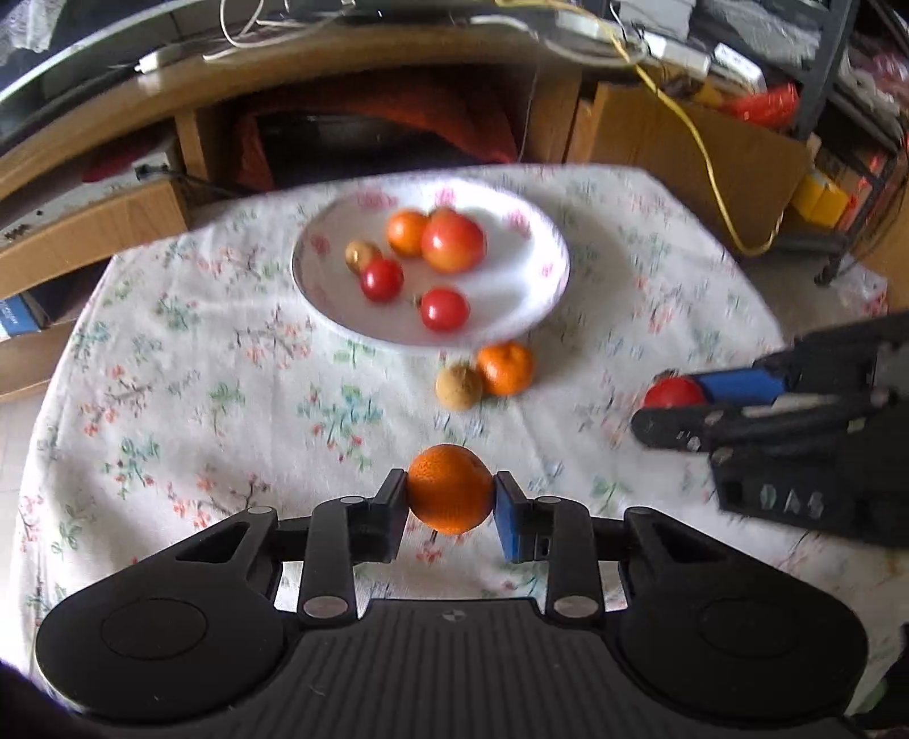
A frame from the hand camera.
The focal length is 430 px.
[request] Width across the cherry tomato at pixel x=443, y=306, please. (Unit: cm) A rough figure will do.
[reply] It's about 3 cm across.
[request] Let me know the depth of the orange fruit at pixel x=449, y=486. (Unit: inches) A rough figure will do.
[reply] Maybe 5 in.
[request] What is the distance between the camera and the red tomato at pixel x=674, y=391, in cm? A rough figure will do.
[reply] The depth is 17 cm.
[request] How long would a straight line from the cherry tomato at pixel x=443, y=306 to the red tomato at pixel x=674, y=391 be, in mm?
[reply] Close to 135 mm.
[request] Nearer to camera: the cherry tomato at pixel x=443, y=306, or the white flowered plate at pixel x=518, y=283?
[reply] The cherry tomato is in front.
